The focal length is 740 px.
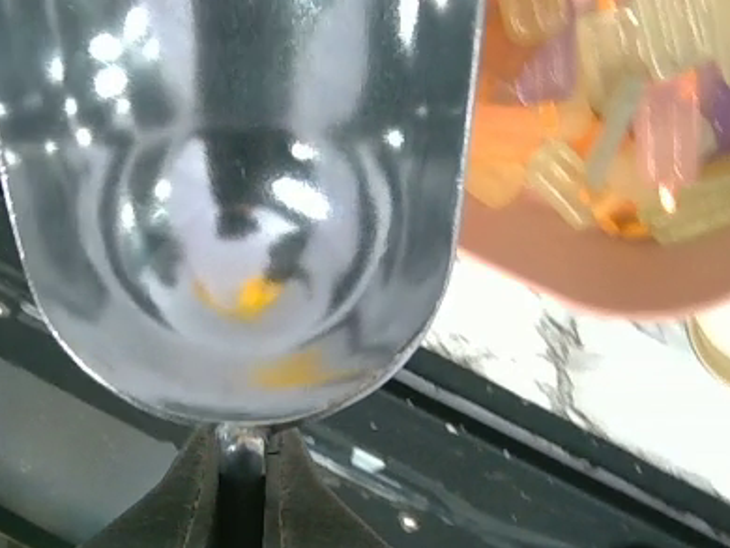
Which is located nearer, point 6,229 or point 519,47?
point 519,47

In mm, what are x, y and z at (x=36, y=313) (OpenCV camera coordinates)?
(-167, 19, 358)

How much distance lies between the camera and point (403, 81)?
0.366ft

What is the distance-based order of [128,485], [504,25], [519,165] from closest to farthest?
[504,25]
[519,165]
[128,485]

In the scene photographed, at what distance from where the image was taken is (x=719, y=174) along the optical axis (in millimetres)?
204

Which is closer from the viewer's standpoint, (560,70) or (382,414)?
(560,70)

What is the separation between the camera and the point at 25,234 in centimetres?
10.7

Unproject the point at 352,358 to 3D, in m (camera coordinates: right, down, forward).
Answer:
(-0.002, 0.013, 0.111)

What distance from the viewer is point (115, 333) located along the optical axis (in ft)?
0.363

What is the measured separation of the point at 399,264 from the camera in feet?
0.380

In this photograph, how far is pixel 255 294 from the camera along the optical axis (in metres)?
0.113

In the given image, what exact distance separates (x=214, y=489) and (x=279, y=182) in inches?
1.83

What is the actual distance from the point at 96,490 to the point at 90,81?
435 millimetres

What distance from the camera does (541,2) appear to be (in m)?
0.186

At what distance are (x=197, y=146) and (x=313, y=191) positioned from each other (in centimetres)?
1.9

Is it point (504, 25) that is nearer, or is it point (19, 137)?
point (19, 137)

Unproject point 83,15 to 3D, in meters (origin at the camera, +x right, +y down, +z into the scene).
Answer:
(-0.038, -0.035, 0.098)

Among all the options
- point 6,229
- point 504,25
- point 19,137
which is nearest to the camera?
point 19,137

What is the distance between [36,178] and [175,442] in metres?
0.316

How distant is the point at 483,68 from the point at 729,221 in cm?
7.7

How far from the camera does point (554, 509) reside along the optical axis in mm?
339

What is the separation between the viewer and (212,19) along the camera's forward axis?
4.01 inches
